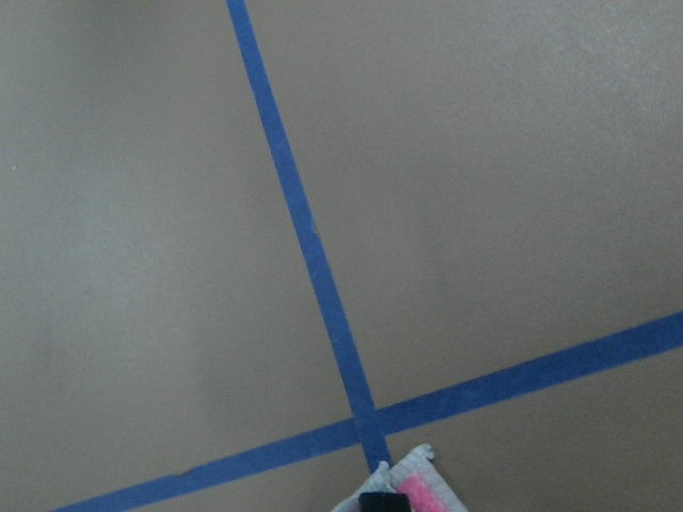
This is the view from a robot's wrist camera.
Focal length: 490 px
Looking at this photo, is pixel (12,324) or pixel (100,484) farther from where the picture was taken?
Pixel (12,324), it's more distant.
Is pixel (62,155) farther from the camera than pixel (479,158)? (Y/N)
Y
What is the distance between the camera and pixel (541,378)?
It's 169 millimeters away.
